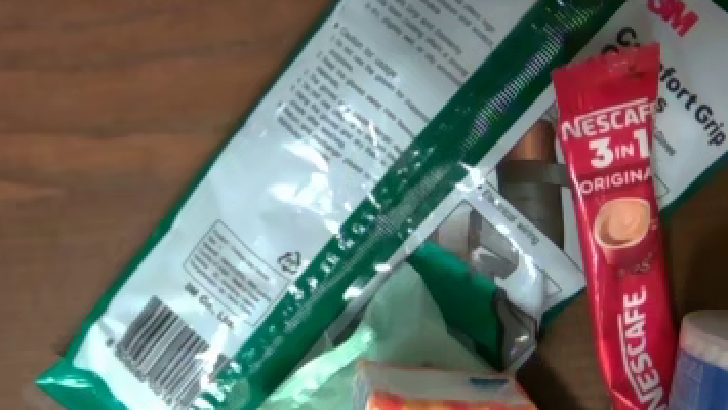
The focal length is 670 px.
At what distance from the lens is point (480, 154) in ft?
0.70

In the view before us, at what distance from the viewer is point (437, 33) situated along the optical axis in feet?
0.70

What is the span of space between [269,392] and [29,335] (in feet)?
0.36

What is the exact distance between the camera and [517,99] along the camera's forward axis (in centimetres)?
21.1

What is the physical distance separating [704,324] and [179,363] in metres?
0.18

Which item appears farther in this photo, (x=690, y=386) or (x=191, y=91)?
(x=191, y=91)

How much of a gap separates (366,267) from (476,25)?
85mm

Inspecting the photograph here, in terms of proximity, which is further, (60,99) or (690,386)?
(60,99)

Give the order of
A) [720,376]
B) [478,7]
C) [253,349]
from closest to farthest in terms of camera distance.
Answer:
[720,376] < [478,7] < [253,349]

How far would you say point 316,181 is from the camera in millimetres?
225

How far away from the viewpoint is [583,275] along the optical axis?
218mm

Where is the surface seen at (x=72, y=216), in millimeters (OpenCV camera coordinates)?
(-115, 4, 259)

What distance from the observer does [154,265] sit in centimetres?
24.1

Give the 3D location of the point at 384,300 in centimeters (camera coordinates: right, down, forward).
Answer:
(0.7, 3.2, 22.3)

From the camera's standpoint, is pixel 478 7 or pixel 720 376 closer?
pixel 720 376

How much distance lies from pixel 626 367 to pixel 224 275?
14.0 cm

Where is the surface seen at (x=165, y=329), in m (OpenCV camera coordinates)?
(-0.073, 0.046, 0.240)

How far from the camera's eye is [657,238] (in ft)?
0.70

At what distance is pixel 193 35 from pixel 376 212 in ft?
0.32

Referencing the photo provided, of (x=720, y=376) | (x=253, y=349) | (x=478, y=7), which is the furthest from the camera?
(x=253, y=349)

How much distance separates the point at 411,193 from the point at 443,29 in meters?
0.05

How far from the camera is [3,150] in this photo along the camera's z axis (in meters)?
0.26

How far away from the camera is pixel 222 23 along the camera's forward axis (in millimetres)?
245
